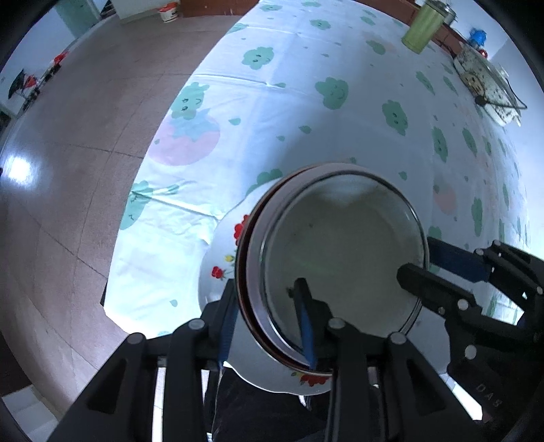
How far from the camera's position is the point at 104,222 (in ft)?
3.298

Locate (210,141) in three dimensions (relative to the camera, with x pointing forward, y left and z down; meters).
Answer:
(0.203, 0.060, -0.097)

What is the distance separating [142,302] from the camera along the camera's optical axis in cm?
18.0

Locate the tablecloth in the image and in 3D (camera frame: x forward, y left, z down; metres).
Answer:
(306, 85), at (0.217, -0.051, -0.191)

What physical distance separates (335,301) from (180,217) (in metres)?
0.158

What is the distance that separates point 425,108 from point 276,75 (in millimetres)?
253

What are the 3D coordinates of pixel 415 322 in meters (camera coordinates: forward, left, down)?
(0.182, -0.177, 0.106)

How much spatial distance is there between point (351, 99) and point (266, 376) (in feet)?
1.037

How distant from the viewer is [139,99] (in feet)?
3.660

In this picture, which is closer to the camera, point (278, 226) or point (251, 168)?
point (278, 226)

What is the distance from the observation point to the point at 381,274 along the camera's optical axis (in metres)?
0.129

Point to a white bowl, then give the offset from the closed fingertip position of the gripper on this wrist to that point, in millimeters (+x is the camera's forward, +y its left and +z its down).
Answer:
[343,245], offset (9, -55, -26)

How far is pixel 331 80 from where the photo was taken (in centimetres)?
22.0

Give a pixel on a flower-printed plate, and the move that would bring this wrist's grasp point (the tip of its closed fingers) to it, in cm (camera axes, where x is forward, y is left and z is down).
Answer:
(221, 258), offset (1.2, 3.1, -1.7)

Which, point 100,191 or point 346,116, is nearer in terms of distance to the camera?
point 346,116

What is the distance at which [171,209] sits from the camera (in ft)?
0.632

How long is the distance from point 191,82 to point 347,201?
254 mm

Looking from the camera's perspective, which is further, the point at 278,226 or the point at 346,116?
the point at 346,116

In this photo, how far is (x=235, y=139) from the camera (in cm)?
20.4

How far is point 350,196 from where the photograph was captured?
0.122 m
